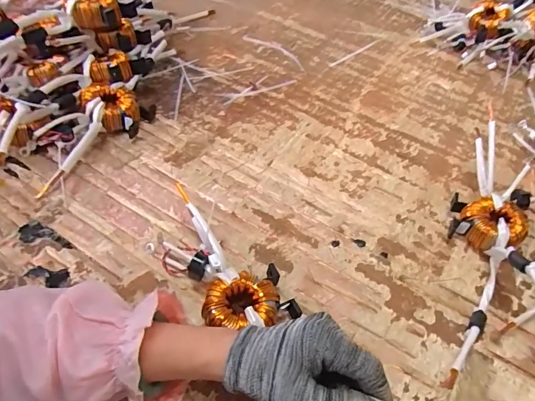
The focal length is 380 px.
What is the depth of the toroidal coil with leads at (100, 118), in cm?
50.2
